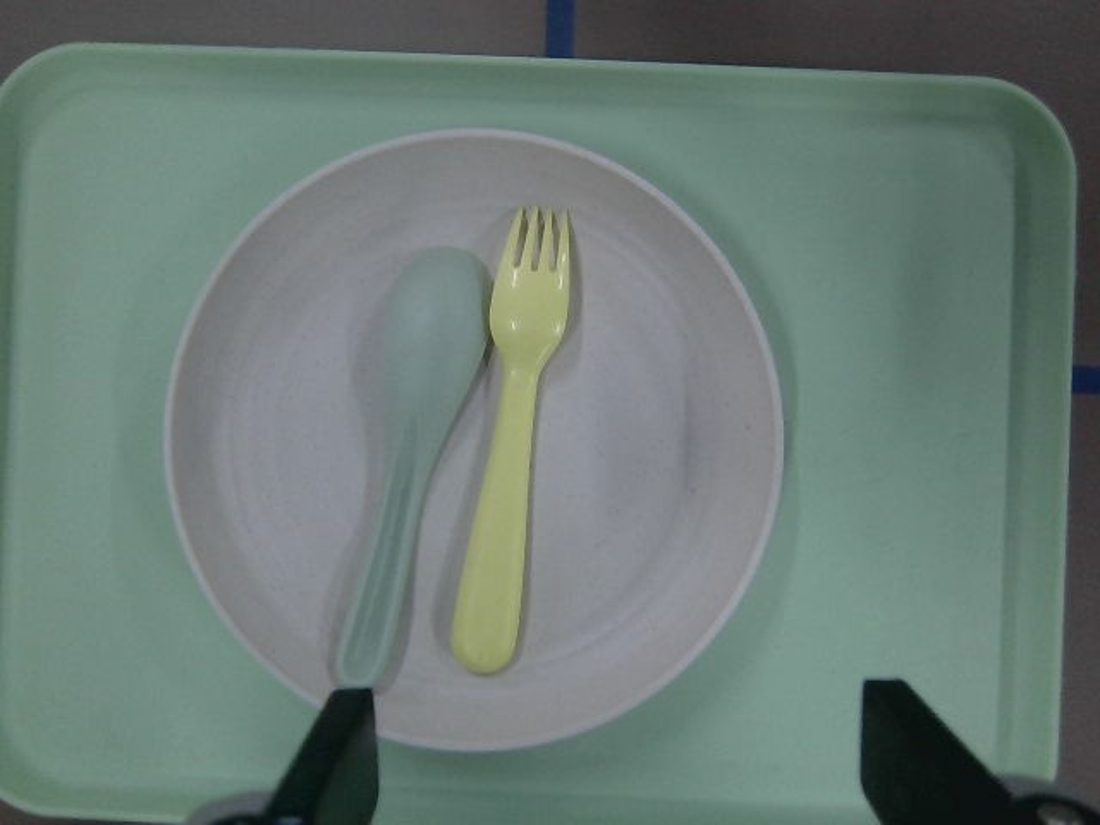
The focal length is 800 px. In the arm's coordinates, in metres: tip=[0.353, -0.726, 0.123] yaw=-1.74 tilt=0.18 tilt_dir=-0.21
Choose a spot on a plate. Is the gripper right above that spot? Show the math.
Plate: pixel (659, 442)
Going straight down, the gripper lands at: (589, 607)
Offset right in the picture ≈ 0.026 m
Offset up in the picture ≈ 0.057 m
Picture right, in the arm's axes = (cos(yaw), sin(yaw)) = (cos(-1.74), sin(-1.74)) = (-0.168, -0.986)
Picture up, in the arm's axes = (-sin(yaw), cos(yaw)) = (0.986, -0.168)
Move = offset right · picture right + offset up · picture up = 0.026 · (-0.168, -0.986) + 0.057 · (0.986, -0.168) = (0.052, -0.035) m
Goal = tip + move = (0.353, -0.726) + (0.052, -0.035) = (0.405, -0.761) m
Length of the move = √(0.052² + (-0.035)²) = 0.063 m
Lined up (within 0.02 m)? 0.063 ≥ 0.02, so no
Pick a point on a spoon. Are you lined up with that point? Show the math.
Spoon: pixel (433, 336)
Going straight down, the gripper lands at: (589, 607)
Offset right in the picture ≈ -0.050 m
Offset up in the picture ≈ 0.094 m
Picture right, in the arm's axes = (cos(yaw), sin(yaw)) = (cos(-1.74), sin(-1.74)) = (-0.168, -0.986)
Picture up, in the arm's axes = (-sin(yaw), cos(yaw)) = (0.986, -0.168)
Move = offset right · picture right + offset up · picture up = -0.050 · (-0.168, -0.986) + 0.094 · (0.986, -0.168) = (0.101, 0.034) m
Goal = tip + move = (0.353, -0.726) + (0.101, 0.034) = (0.454, -0.692) m
Length of the move = √(0.101² + 0.034²) = 0.107 m
Lined up (within 0.02 m)? 0.107 ≥ 0.02, so no
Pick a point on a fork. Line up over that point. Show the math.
Fork: pixel (528, 308)
Going straight down, the gripper lands at: (589, 607)
Offset right in the picture ≈ -0.018 m
Offset up in the picture ≈ 0.102 m
Picture right, in the arm's axes = (cos(yaw), sin(yaw)) = (cos(-1.74), sin(-1.74)) = (-0.168, -0.986)
Picture up, in the arm's axes = (-sin(yaw), cos(yaw)) = (0.986, -0.168)
Move = offset right · picture right + offset up · picture up = -0.018 · (-0.168, -0.986) + 0.102 · (0.986, -0.168) = (0.104, 0.001) m
Goal = tip + move = (0.353, -0.726) + (0.104, 0.001) = (0.457, -0.725) m
Length of the move = √(0.104² + 0.001²) = 0.104 m
Already lined up (within 0.02 m)? 0.104 ≥ 0.02, so no
